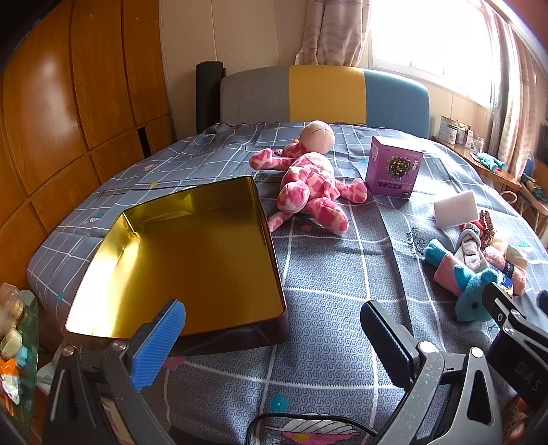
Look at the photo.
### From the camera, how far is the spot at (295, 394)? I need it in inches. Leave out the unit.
5.9

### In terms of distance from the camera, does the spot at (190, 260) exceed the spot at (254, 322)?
Yes

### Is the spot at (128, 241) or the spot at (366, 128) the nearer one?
spot at (128, 241)

